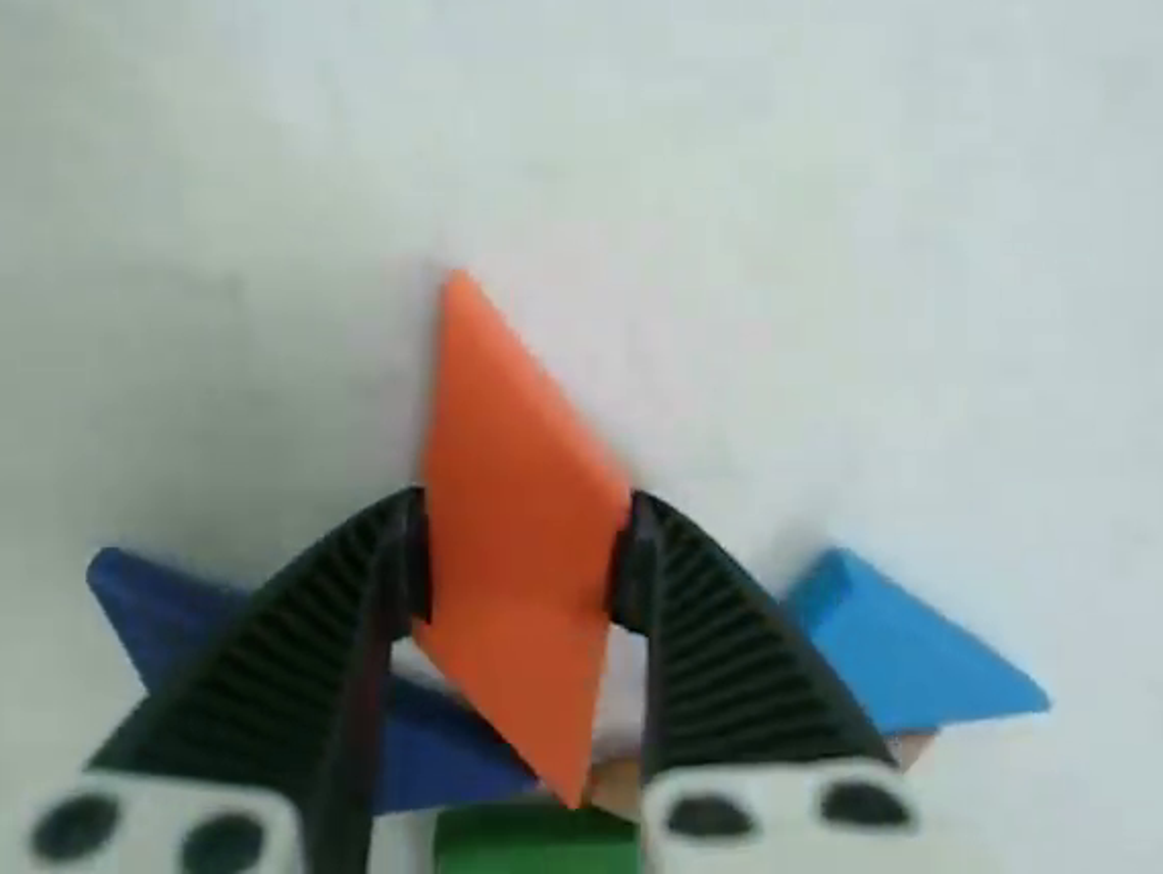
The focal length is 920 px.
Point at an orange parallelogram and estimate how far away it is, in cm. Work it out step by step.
Position in the image: (511, 417)
Edge pixels: (426, 526), (612, 549)
Apparent span = √((612 - 426)² + (549 - 526)²) = 187 px
Actual span ≈ 2.4 cm
Distance = focal length · actual span / apparent span = 920 · 2.4 / 187 = 11.8 cm
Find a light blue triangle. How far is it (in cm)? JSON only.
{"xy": [911, 648], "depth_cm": 11.8}
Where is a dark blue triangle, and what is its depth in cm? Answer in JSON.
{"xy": [164, 609], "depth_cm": 11.6}
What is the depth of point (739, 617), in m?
0.098
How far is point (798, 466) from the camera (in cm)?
11.8
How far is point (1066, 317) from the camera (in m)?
0.110
